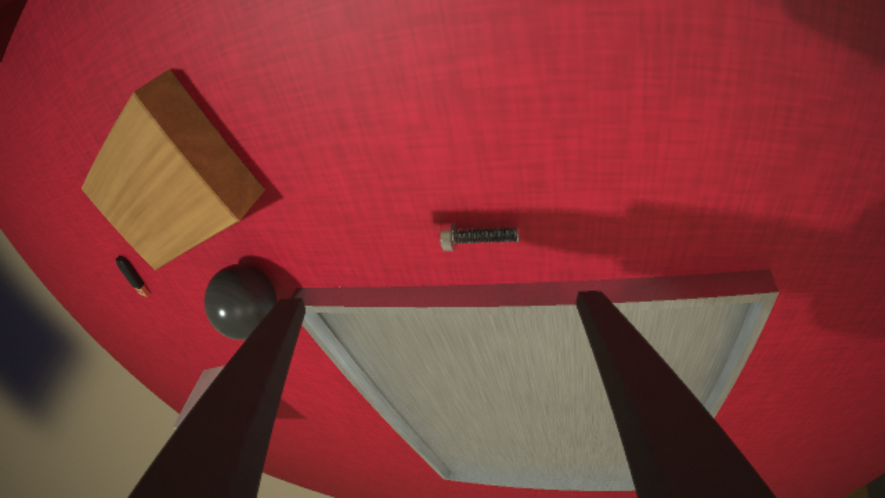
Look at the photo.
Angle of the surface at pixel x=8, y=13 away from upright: 0 degrees
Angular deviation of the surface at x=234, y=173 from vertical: 0 degrees
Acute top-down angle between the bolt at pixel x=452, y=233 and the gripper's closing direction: 13 degrees
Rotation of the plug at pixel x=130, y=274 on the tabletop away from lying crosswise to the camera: 89 degrees
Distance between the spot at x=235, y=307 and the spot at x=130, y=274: 0.169 m
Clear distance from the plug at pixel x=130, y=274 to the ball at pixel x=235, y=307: 0.130 m
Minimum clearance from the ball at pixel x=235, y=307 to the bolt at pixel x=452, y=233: 0.105 m
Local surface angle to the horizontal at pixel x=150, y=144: 0 degrees
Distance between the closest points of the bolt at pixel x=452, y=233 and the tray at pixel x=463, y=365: 0.029 m
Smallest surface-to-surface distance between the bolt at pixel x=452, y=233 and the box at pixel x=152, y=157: 0.083 m
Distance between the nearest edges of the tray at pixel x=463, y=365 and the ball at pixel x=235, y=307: 0.006 m
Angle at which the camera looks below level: 44 degrees
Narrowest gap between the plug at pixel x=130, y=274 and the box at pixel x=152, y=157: 0.087 m
